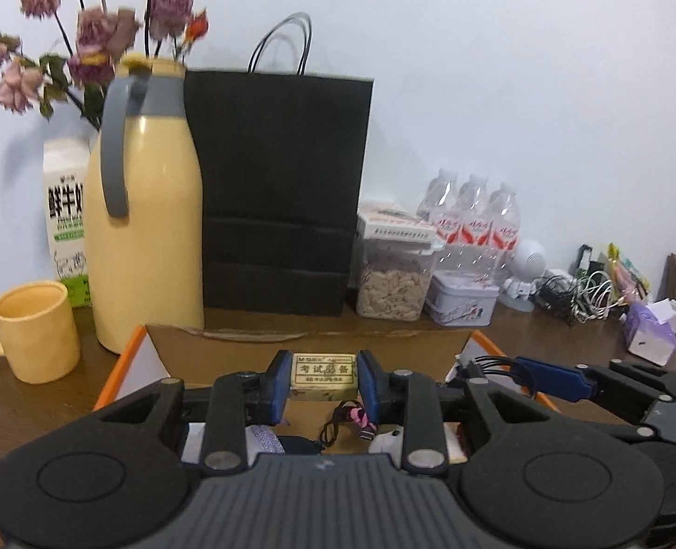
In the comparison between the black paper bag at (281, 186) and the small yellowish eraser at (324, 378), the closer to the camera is the small yellowish eraser.
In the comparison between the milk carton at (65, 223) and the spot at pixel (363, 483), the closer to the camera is the spot at pixel (363, 483).
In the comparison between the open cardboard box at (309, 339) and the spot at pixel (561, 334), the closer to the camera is the open cardboard box at (309, 339).
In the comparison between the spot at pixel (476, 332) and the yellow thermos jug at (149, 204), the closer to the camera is the yellow thermos jug at (149, 204).
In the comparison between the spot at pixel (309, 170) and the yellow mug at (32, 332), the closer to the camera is the yellow mug at (32, 332).
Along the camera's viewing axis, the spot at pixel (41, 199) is 0.470 m out.
